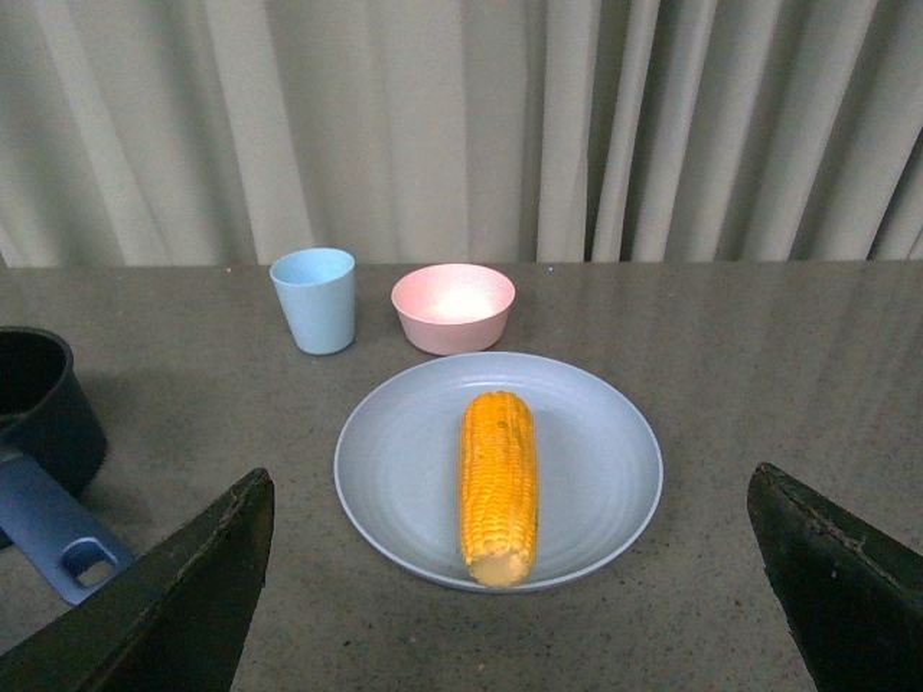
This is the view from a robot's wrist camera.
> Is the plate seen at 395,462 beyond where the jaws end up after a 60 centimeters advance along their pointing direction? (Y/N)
N.
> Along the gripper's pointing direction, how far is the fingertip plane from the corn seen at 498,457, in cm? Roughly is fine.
20 centimeters.
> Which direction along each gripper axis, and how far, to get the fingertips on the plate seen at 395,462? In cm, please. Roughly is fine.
6 centimeters left, then 21 centimeters down, then 25 centimeters forward.
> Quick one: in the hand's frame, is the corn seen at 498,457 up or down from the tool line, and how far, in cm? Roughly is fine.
16 centimeters down.
